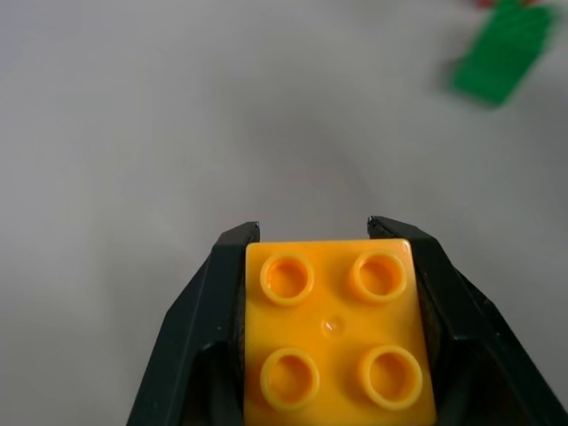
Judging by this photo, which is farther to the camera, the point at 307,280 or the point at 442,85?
the point at 442,85

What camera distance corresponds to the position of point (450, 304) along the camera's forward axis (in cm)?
6.2

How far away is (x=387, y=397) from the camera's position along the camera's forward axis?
60 mm

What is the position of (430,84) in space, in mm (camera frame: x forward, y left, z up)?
(207, -87, 77)

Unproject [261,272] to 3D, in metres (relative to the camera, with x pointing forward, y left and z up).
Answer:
(0.069, 0.004, -0.011)

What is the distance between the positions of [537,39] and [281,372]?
0.195 metres

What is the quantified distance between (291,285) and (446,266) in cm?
3.1

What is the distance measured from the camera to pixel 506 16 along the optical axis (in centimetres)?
17.2

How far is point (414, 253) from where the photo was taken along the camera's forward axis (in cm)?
7.4

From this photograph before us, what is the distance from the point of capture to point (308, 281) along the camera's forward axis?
0.222 feet

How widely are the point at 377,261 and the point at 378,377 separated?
0.070 feet

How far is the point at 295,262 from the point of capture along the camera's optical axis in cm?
6.9

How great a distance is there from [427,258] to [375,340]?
20mm

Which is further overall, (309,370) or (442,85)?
(442,85)

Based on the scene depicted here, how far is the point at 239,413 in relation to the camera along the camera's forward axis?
0.203 feet

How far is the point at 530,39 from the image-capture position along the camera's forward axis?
16.5 cm

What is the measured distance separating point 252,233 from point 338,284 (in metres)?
0.027

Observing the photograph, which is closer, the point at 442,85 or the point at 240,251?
the point at 240,251

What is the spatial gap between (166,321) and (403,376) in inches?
1.69

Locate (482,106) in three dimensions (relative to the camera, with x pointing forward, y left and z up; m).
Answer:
(0.200, -0.115, 0.062)

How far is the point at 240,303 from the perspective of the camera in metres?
0.068
